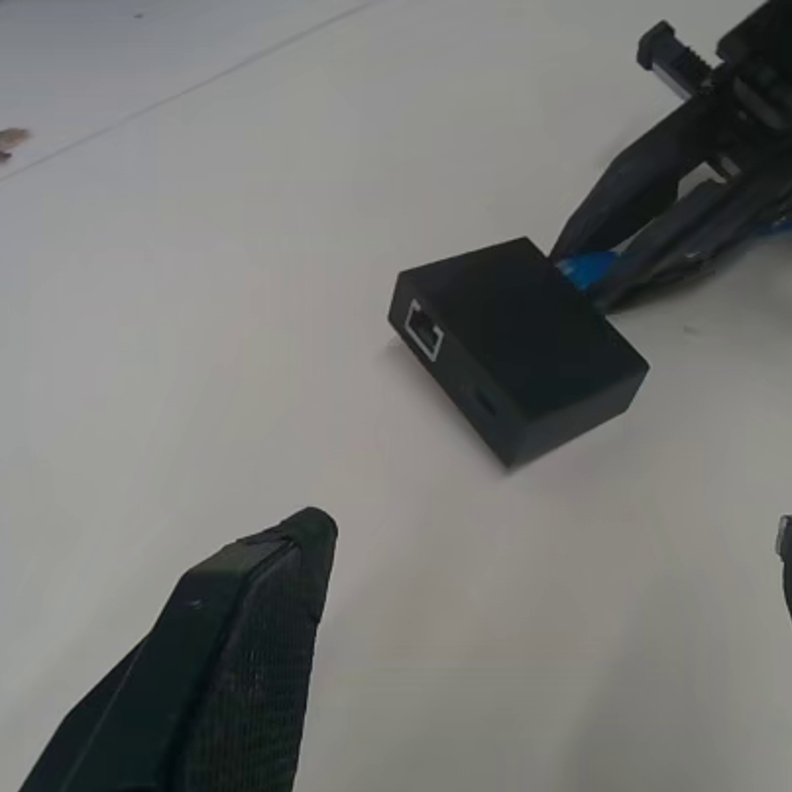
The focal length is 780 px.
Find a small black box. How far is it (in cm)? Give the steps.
Position in the image: (509, 339)
Edges: (449, 260), (589, 430)
Size in pixels = √((589 − 449)² + (430 − 260)²) = 220 px
True size ≈ 6.0 cm
Depth = focal length × true size / size in pixels = 780 × 6.0 / 220 = 21.3 cm
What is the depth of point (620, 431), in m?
0.218
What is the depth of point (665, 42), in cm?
24.1
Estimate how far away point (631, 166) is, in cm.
23.0
